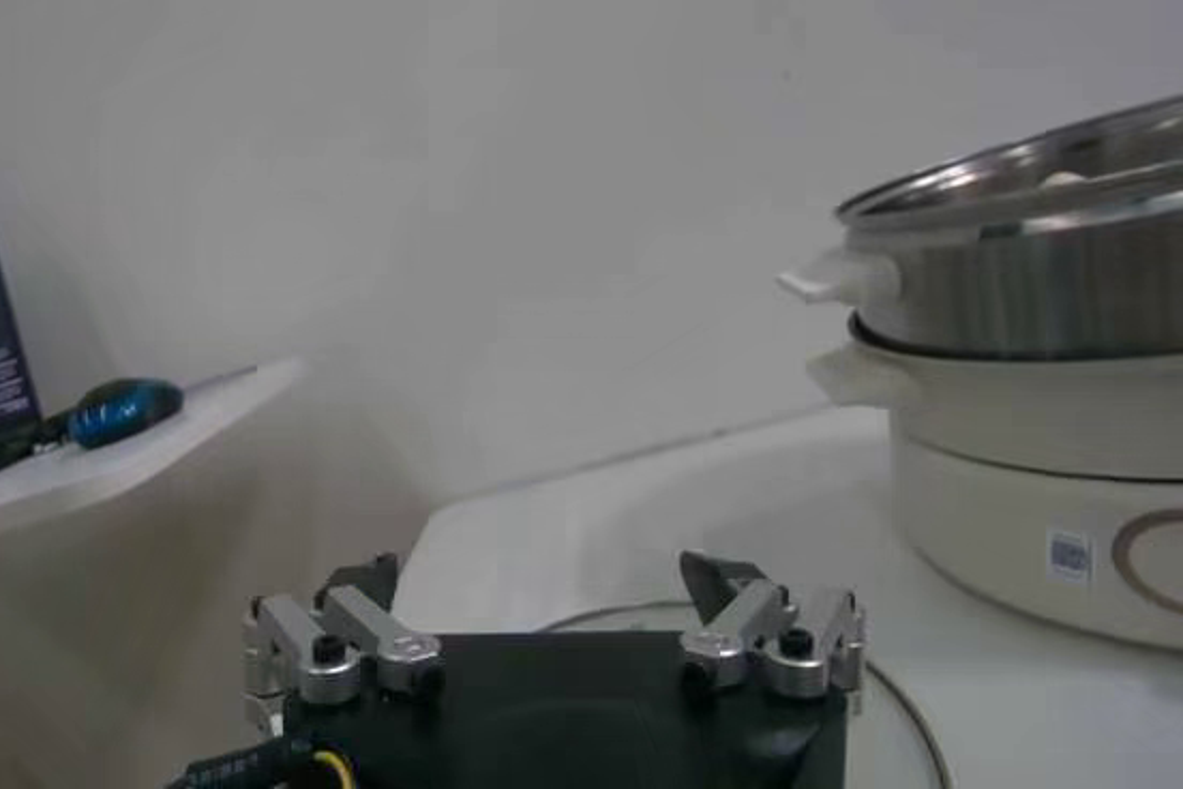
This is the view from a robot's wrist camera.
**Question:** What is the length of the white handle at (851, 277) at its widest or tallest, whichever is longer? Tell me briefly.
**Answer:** At full length, the white handle at (851, 277) measures close to 0.062 meters.

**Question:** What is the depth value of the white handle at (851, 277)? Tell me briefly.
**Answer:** Looking through the camera, the white handle at (851, 277) is about 0.366 meters away.

